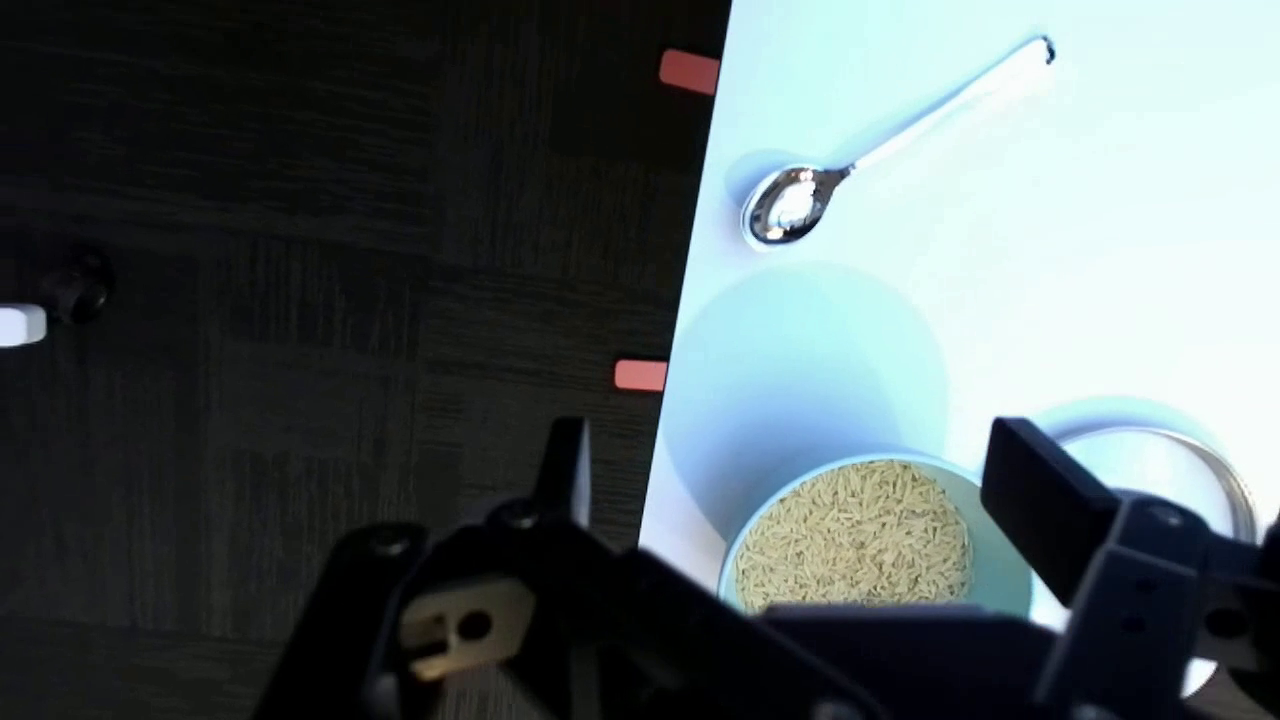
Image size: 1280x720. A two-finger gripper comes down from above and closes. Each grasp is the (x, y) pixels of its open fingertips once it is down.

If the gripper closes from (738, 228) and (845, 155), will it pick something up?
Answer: No

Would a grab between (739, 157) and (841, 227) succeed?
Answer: Yes

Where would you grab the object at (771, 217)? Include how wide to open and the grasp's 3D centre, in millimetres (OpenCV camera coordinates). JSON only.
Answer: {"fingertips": [[760, 149], [834, 229]], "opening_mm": 55, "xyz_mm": [76, -86, 366]}

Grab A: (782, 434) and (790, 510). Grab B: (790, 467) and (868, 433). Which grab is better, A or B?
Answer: A

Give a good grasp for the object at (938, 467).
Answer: [[822, 424], [830, 476]]

